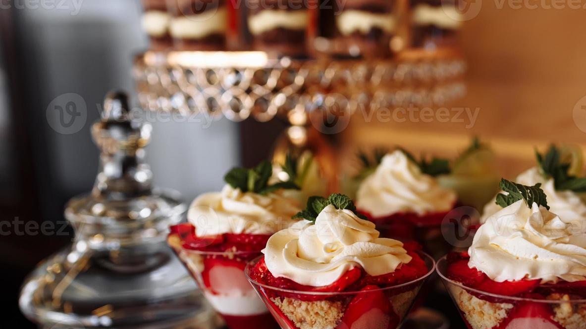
how long the whipped cream swirl at (331, 249) is?
(1) 1.4 inches
(2) 0.9 inches
(3) 2.3 inches
=> 3
